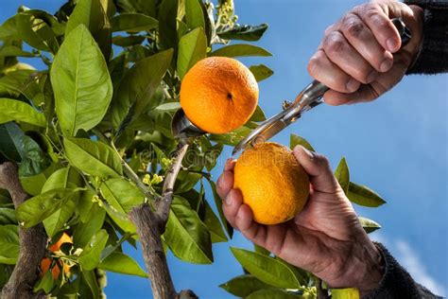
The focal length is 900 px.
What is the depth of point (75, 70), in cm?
80.7
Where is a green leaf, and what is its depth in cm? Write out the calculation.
Pixel: (80, 82)
Opposite edges: (76, 133), (79, 25)
Size in pixels = sqrt((79 - 76)^2 + (133 - 25)^2) = 108 px
Actual size: about 9.8 cm
Distance = focal length * actual size / size in pixels = 900 * 9.8 / 108 = 81.7 cm
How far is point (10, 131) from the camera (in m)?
0.915
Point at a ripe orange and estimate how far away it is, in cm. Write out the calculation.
Pixel: (271, 183)
Opposite edges: (253, 148), (289, 219)
Size in pixels = sqrt((289 - 253)^2 + (219 - 148)^2) = 80 px
Actual size: about 7.3 cm
Distance = focal length * actual size / size in pixels = 900 * 7.3 / 80 = 82.1 cm
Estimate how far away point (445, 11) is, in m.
1.008
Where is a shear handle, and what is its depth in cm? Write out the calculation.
Pixel: (321, 89)
Opposite edges: (296, 104), (407, 27)
Size in pixels = sqrt((407 - 296)^2 + (104 - 27)^2) = 135 px
Actual size: about 13.0 cm
Distance = focal length * actual size / size in pixels = 900 * 13.0 / 135 = 86.7 cm
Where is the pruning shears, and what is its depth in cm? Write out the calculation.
Pixel: (301, 103)
Opposite edges: (233, 154), (407, 27)
Size in pixels = sqrt((407 - 233)^2 + (154 - 27)^2) = 215 px
Actual size: about 20.7 cm
Distance = focal length * actual size / size in pixels = 900 * 20.7 / 215 = 86.7 cm
